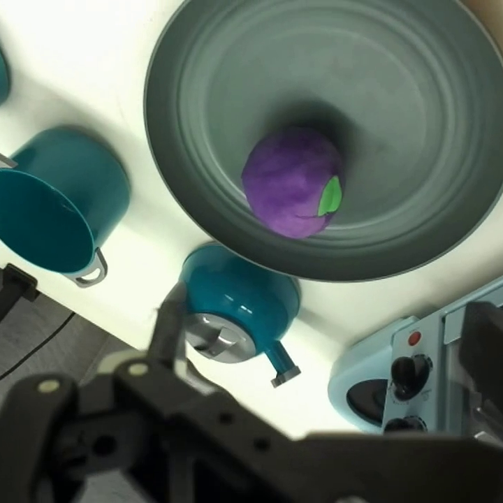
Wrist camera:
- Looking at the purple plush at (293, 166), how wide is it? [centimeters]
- 6.7 cm
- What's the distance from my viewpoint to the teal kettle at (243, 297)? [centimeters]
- 47.1 cm
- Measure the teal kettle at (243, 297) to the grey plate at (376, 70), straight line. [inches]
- 8.8 in
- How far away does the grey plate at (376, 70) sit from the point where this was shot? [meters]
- 0.340 m
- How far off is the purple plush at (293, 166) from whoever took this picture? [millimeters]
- 335 mm
